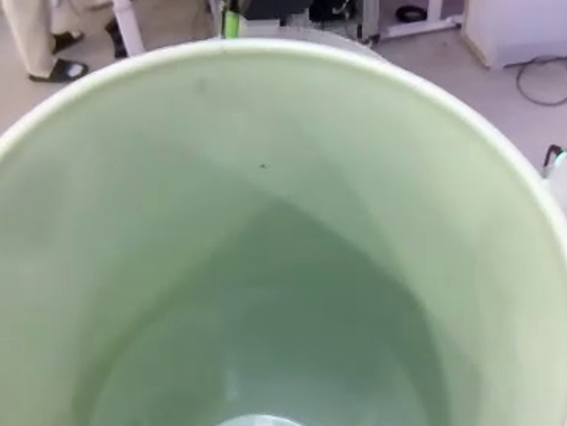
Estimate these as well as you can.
(1) What's the difference between how far the point at 516,103 is and how far the point at 560,196 is from the camera (meters)? Just the number.
Solution: 1.37
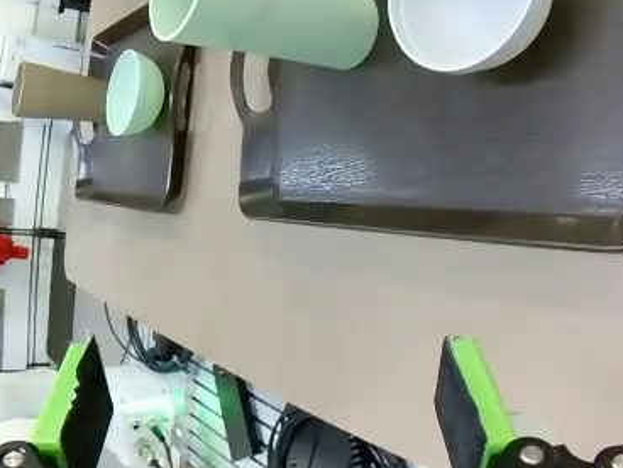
(2) What's the difference between how far the point at 386,90 is and how far the point at 508,433 is from the camera (meters)? Just the number.
Solution: 0.34
